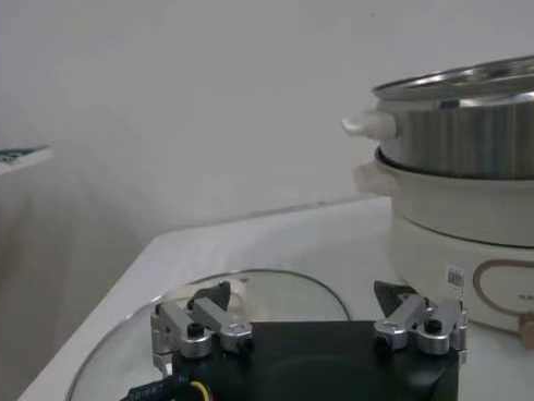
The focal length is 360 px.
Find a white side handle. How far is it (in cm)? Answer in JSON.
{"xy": [374, 125], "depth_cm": 33.9}
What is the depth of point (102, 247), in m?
0.745
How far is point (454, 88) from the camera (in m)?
0.265
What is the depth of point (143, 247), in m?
0.747
